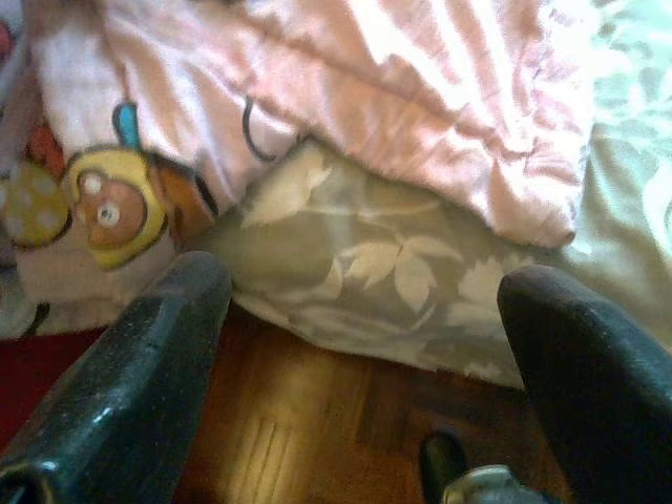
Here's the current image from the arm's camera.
Along the viewing direction, how far away is the wooden floor at column 295, row 429?
a: 31.0 centimetres
b: 136.7 centimetres
c: 14.8 centimetres
d: 65.1 centimetres
d
I'd like to know the distance between the point at column 161, row 202 and the wooden floor at column 295, row 429.
a: 82.0 centimetres
b: 31.0 centimetres
c: 50.4 centimetres
c
I need to know: is the point at column 161, row 202 over 17 centimetres from the camera?
a: No
b: Yes
b
What is the distance between the camera and the point at column 488, row 105?
a: 26.7 centimetres
b: 98.6 centimetres
c: 51.3 centimetres
a
